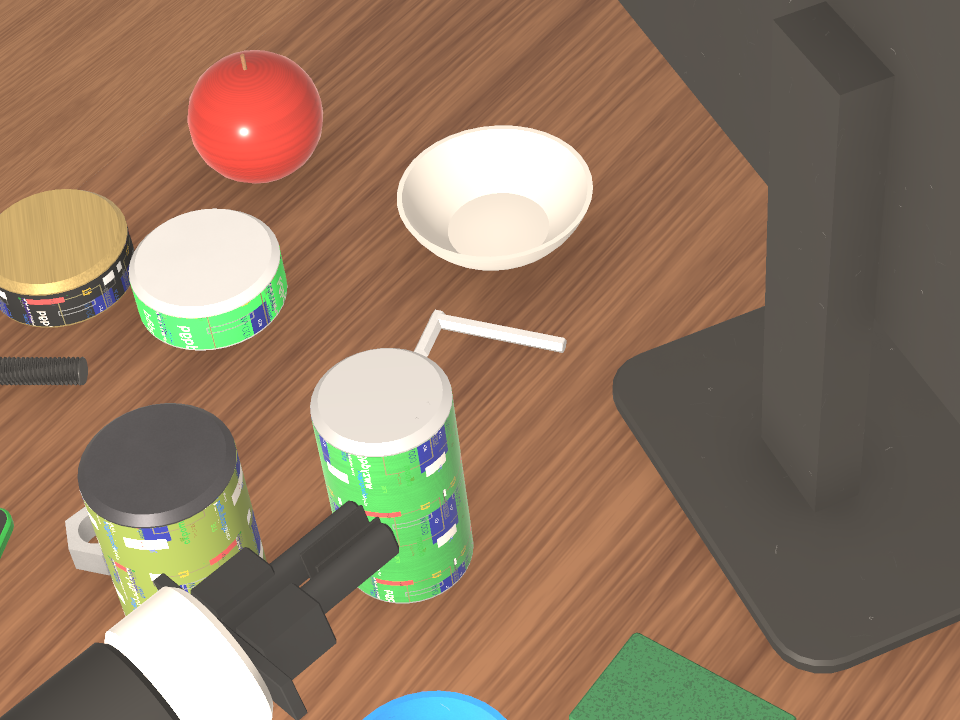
Measured in 3D, the distance from the bolt at [43, 371] to the hex key at [486, 332] is 0.24 meters.
The can at [208, 279] lies at roughly 1.13 meters from the camera.
The z-distance from the camera to the hex key at [486, 332] is 1.12 meters.
The estimated depth of the bolt at [43, 371] from the camera is 1.12 meters.
